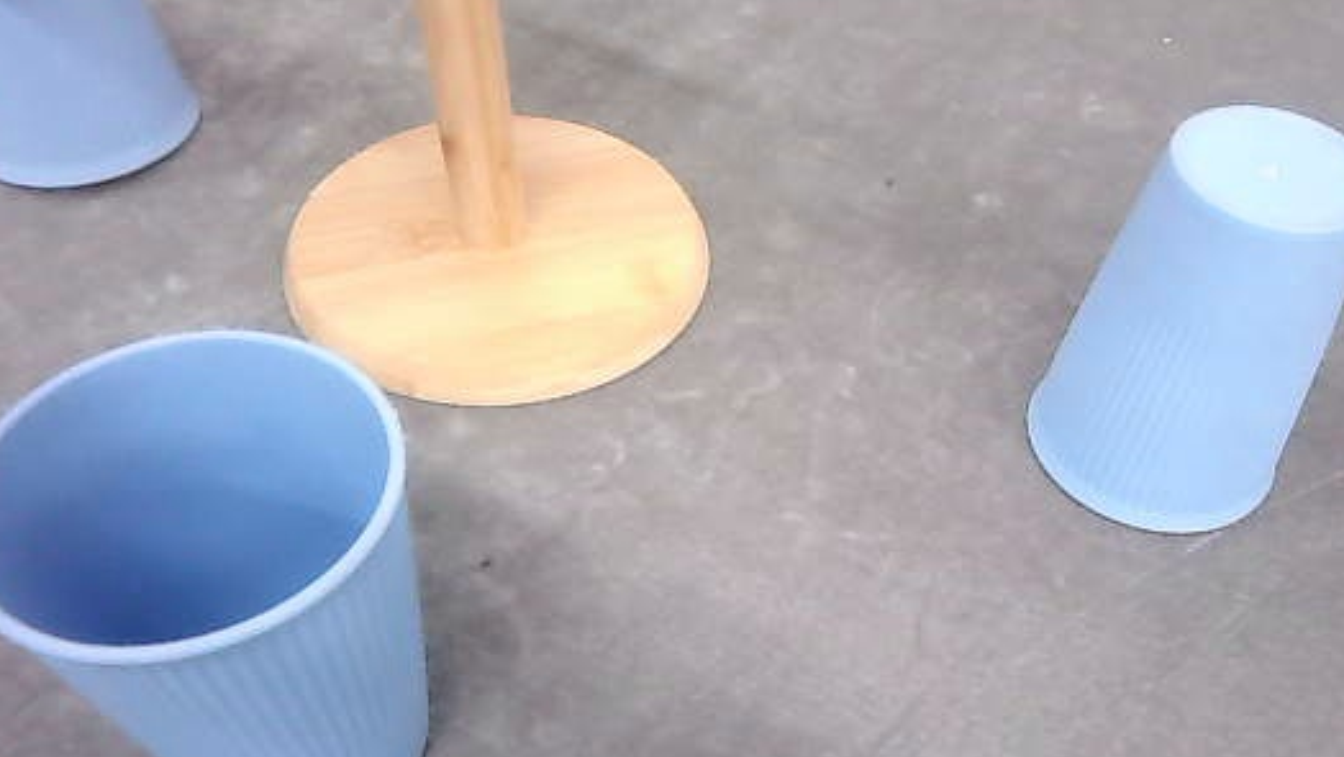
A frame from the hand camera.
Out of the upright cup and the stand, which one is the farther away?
the stand
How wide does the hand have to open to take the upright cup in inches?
4.2 inches
